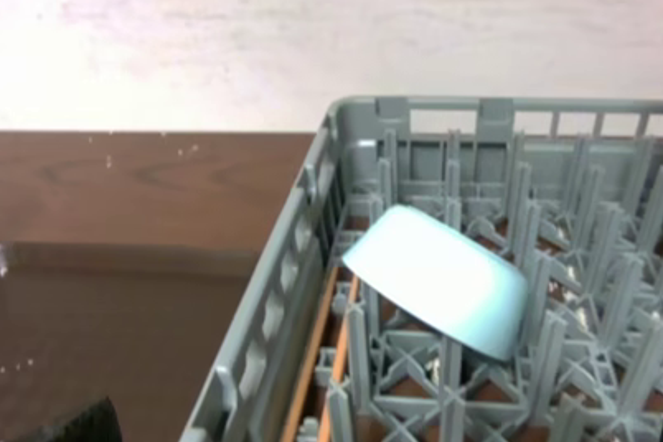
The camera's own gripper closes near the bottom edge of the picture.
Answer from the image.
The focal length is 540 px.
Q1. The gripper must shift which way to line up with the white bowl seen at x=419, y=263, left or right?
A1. right

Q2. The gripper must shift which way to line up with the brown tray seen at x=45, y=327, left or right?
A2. left

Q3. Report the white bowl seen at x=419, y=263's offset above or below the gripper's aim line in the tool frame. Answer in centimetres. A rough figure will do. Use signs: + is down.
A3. 5

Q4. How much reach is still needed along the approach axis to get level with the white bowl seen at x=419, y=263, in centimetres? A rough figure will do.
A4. 18

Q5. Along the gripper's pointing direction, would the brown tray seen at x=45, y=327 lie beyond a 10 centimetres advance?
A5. yes

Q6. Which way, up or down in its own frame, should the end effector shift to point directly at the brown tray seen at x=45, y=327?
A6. down

